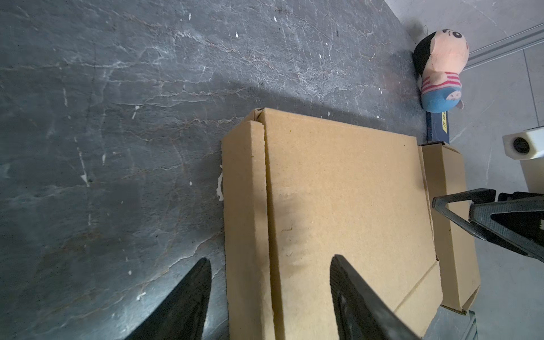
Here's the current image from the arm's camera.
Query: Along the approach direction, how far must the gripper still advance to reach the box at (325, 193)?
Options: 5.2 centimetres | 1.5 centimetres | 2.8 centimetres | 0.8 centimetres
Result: 5.2 centimetres
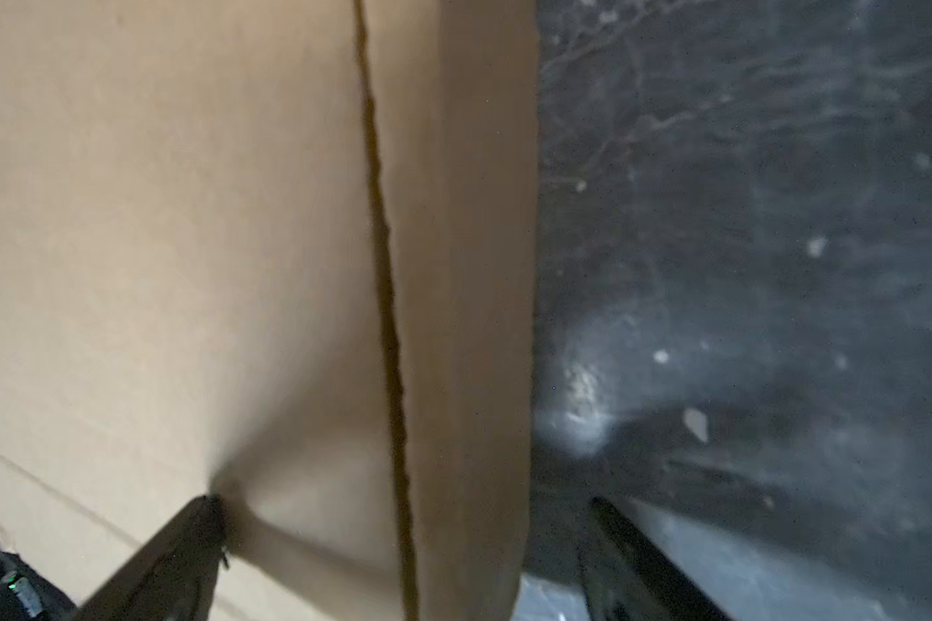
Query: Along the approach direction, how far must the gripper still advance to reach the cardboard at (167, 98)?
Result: 0.6 centimetres
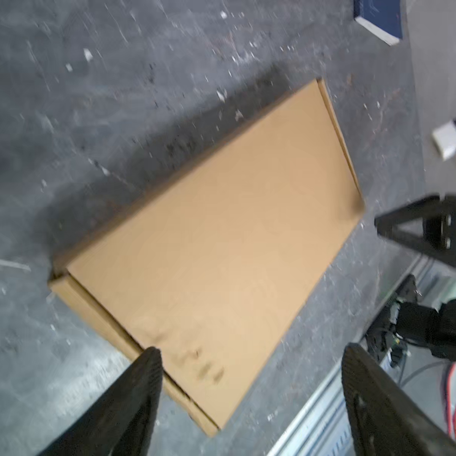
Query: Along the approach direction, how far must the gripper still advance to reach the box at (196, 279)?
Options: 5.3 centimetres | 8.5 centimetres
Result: 8.5 centimetres
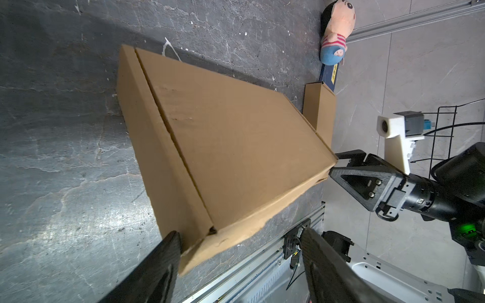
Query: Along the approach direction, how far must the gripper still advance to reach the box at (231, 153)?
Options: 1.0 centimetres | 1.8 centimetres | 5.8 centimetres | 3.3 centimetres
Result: 5.8 centimetres
